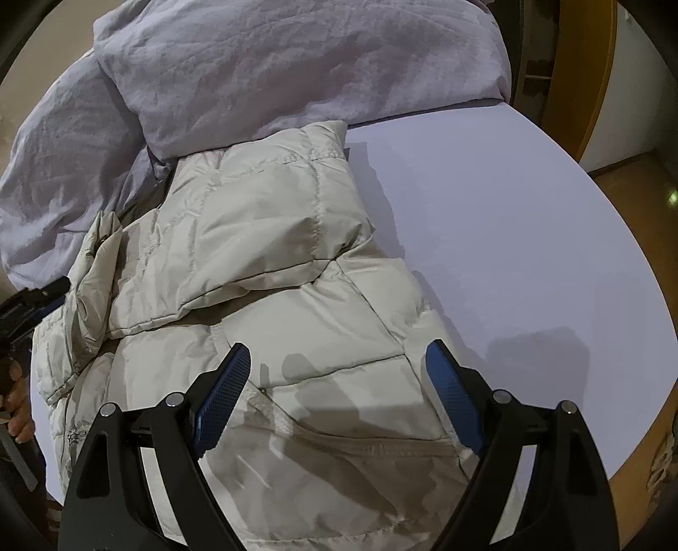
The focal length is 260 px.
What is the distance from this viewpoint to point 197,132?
10.49 inches

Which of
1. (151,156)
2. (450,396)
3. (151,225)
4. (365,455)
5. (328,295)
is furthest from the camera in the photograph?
(151,156)

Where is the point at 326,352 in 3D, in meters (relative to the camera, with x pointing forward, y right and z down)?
(0.143, -0.007, 0.044)

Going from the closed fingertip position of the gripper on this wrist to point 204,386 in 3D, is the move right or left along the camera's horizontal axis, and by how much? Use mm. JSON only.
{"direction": "left", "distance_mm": 51}

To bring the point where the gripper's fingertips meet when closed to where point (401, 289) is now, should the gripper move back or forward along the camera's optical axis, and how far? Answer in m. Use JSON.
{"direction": "forward", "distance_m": 0.023}

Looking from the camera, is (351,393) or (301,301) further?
(301,301)

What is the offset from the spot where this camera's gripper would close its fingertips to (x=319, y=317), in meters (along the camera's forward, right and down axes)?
(0.022, -0.013, -0.012)

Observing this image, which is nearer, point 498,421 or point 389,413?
point 498,421

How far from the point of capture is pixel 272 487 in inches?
4.24

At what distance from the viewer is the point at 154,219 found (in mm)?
238

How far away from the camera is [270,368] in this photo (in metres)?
0.144

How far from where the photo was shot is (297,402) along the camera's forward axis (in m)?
0.134

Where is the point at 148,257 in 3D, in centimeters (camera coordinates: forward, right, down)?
(21.1, -19.2, -1.8)

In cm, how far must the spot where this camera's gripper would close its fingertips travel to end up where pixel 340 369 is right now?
2.0

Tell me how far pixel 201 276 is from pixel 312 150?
12.8 cm

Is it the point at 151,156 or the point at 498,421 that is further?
the point at 151,156

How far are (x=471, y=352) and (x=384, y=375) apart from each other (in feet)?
0.233

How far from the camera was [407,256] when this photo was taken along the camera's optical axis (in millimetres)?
202

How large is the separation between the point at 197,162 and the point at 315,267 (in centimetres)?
26.0

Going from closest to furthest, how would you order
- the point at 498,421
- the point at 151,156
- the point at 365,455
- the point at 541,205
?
the point at 498,421 < the point at 365,455 < the point at 541,205 < the point at 151,156

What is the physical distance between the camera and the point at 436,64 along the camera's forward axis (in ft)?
0.786

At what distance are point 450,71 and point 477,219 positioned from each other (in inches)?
8.97

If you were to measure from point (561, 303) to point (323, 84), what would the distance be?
0.331 meters

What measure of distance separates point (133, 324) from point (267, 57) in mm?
301

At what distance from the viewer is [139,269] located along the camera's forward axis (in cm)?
20.6

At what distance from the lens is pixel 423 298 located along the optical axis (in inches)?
6.08

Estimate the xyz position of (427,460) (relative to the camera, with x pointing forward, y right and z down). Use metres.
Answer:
(0.112, 0.049, 0.102)
